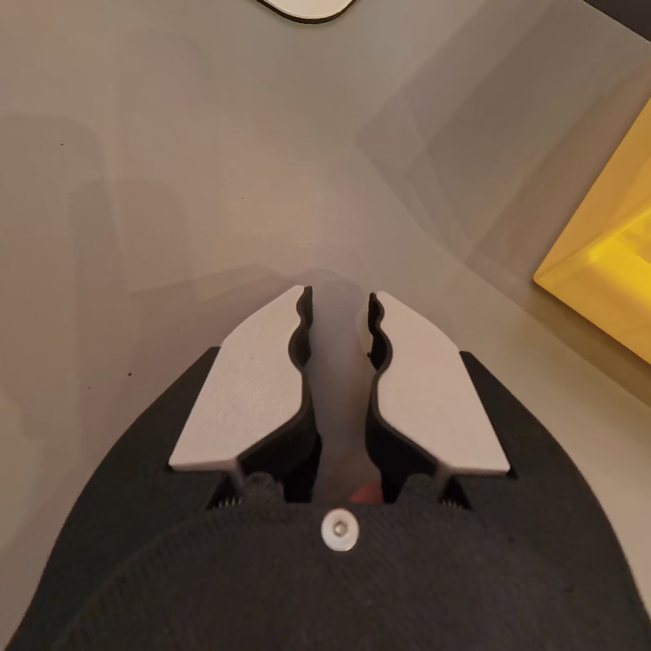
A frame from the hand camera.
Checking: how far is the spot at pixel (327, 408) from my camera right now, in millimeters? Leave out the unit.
141
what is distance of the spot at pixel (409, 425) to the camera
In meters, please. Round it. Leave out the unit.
0.07
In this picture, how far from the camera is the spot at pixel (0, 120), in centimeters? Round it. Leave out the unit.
16
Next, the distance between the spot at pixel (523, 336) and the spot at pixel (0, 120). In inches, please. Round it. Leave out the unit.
11
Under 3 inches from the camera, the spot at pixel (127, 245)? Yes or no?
No.
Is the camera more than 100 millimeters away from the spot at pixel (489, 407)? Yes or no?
No.
